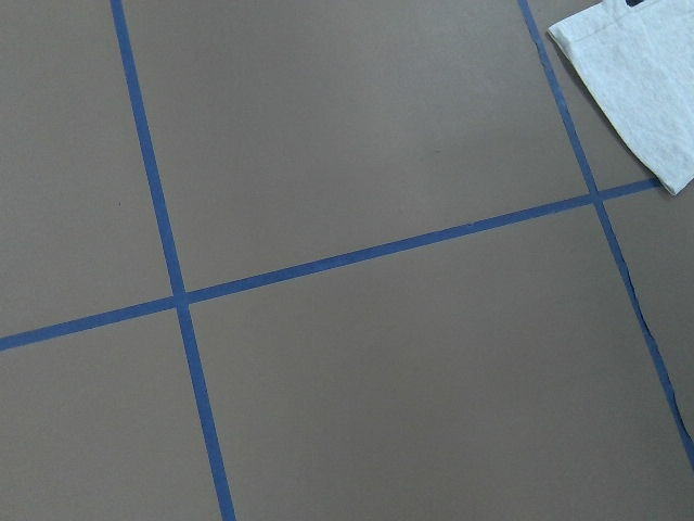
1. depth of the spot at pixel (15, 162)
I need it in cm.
The spot at pixel (15, 162) sits about 42.7 cm away.
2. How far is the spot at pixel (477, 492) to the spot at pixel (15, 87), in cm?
Looks like 53.0 cm.
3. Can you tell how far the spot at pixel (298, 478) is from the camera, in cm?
40.8 cm from the camera.
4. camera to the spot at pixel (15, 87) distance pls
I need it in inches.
Approximately 17.3 in.
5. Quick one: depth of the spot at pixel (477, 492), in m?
0.425 m, roughly.
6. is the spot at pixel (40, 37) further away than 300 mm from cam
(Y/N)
Y
